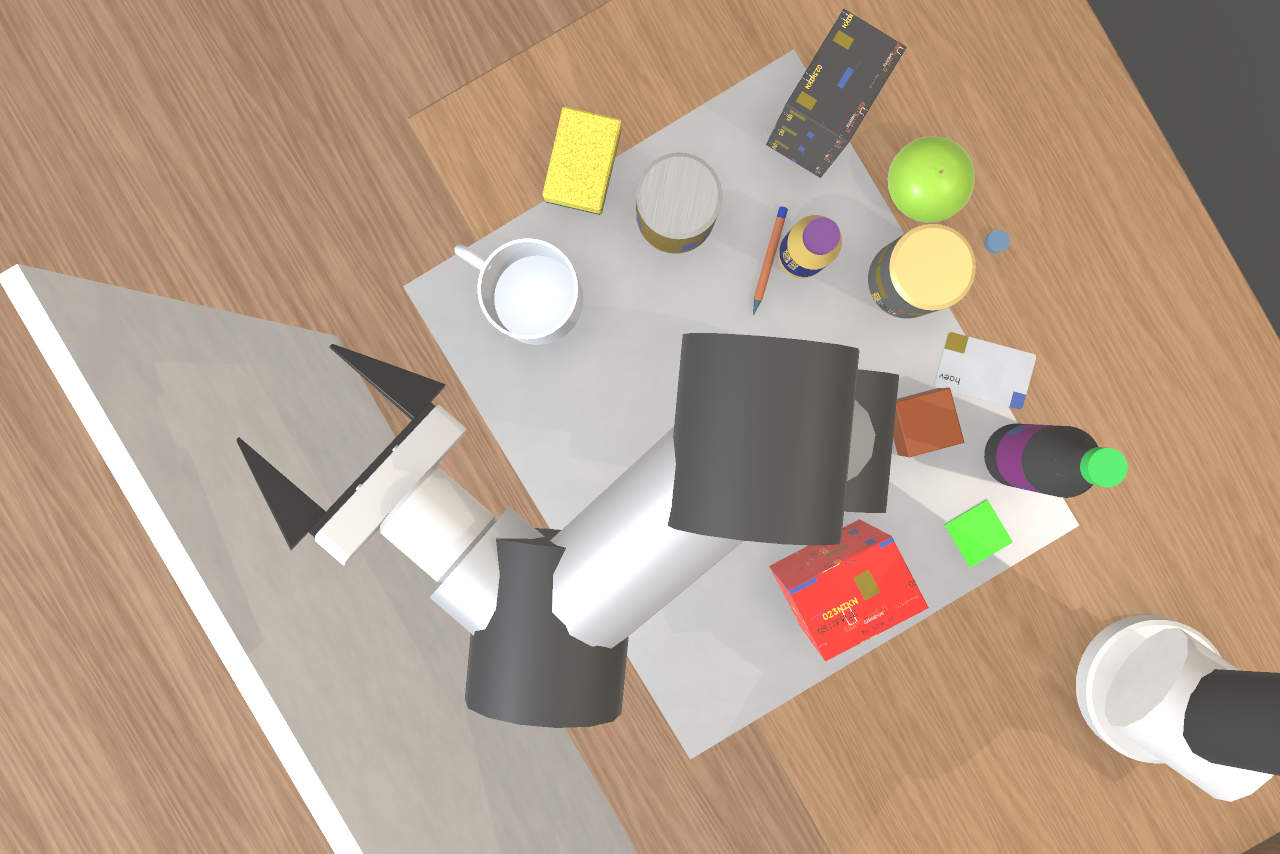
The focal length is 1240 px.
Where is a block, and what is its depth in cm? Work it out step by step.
Pixel: (926, 423)
Edge pixels: (916, 394), (931, 451)
Size in the image = sqrt((931 - 916)^2 + (451 - 394)^2) = 59 px
Real size: about 5.3 cm
Depth = focal length * real size / size in the image = 1240 * 5.3 / 59 = 111.4 cm
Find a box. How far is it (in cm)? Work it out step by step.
Pixel: (849, 588)
Edge pixels: (795, 614), (902, 559)
Size in the image = sqrt((902 - 795)^2 + (614 - 559)^2) = 120 px
Real size: about 10.0 cm
Depth = focal length * real size / size in the image = 1240 * 10.0 / 120 = 103.3 cm
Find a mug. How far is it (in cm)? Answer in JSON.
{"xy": [527, 290], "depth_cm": 116.9}
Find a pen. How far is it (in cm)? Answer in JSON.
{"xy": [769, 257], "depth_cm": 116.4}
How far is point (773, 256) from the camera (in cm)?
116.5
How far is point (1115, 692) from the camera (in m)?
1.097
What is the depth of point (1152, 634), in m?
1.144
